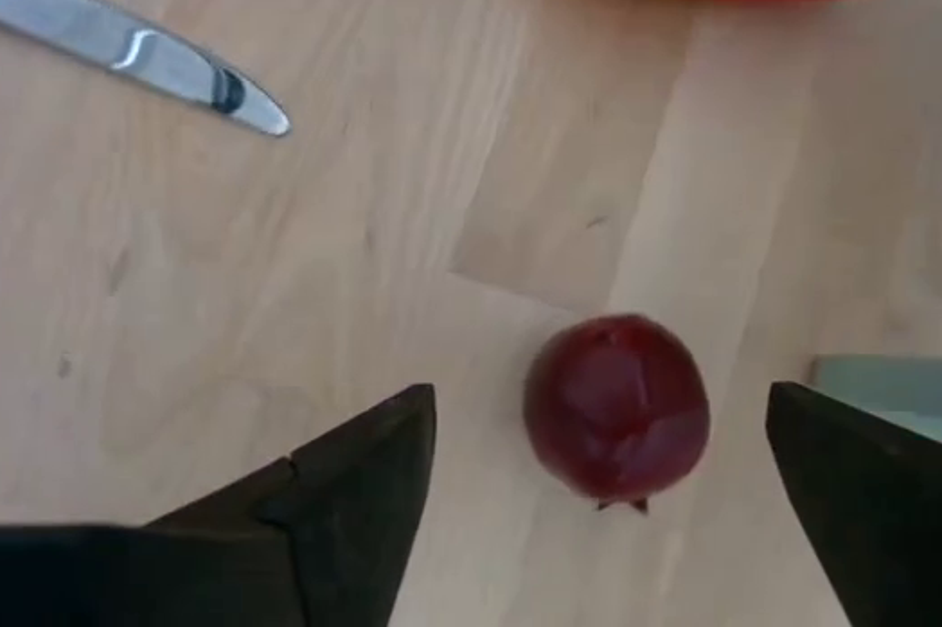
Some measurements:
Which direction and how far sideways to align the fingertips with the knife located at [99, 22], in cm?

Left 13 cm

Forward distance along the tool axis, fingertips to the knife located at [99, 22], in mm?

75 mm

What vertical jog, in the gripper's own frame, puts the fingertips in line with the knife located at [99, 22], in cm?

Up 7 cm

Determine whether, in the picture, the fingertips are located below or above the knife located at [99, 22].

Below

